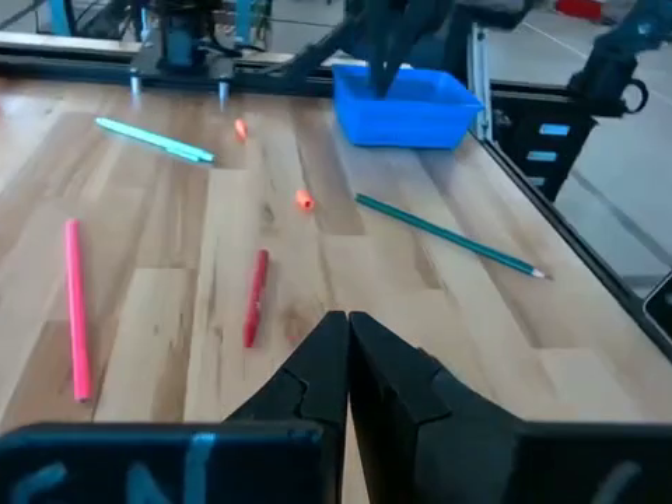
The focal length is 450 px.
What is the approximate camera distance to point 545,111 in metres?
0.674

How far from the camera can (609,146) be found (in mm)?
2989

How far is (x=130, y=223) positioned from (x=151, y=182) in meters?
0.062

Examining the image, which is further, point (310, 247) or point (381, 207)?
point (381, 207)

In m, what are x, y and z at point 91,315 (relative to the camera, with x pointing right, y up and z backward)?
(-0.152, -0.040, -0.273)

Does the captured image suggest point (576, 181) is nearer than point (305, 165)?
No

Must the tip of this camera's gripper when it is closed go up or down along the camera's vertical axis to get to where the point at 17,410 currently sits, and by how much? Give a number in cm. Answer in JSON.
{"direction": "down", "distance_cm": 6.1}

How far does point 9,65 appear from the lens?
1.726ft

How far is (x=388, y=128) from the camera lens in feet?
1.633

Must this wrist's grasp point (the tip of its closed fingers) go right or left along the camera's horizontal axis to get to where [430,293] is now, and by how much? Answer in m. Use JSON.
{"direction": "right", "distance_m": 0.065}

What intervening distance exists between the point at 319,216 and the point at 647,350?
261 millimetres

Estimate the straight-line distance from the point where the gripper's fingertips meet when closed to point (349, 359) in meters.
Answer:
0.028

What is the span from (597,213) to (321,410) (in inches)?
101.33

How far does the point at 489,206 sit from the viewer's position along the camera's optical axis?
0.449 meters

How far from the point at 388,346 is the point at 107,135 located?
46.6cm

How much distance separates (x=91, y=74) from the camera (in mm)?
551

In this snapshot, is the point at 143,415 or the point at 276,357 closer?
the point at 143,415

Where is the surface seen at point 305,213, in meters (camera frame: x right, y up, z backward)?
(-0.027, 0.033, -0.394)

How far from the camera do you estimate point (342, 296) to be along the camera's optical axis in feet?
1.054

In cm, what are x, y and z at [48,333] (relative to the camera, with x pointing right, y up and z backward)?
(-17.1, -4.9, -25.8)

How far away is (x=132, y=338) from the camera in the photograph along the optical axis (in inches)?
10.47

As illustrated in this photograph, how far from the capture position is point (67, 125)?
18.06 inches

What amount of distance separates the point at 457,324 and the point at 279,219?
166 millimetres

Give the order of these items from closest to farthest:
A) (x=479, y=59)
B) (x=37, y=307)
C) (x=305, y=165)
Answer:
(x=37, y=307) → (x=305, y=165) → (x=479, y=59)

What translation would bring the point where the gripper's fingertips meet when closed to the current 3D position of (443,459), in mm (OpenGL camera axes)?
(8, -4, 57)

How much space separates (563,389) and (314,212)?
9.03 inches

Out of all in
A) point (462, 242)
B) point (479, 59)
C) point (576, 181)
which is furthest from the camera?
point (576, 181)
